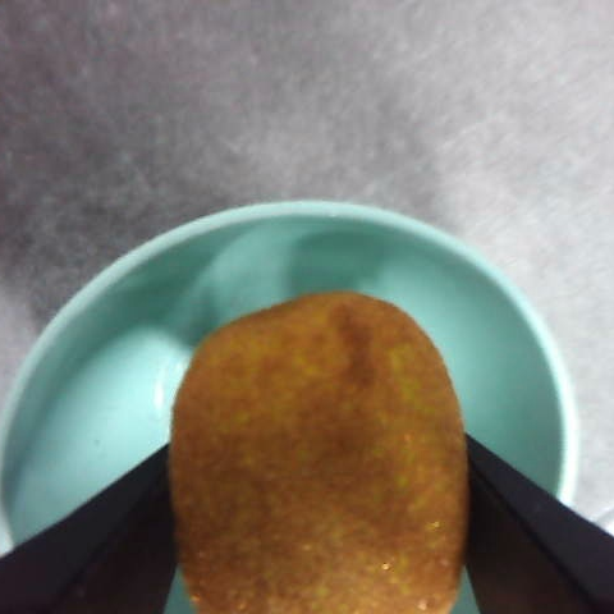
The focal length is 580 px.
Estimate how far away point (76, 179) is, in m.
0.15
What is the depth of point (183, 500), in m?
0.10
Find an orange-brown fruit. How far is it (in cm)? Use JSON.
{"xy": [319, 453], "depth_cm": 9.5}
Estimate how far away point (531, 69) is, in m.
0.17
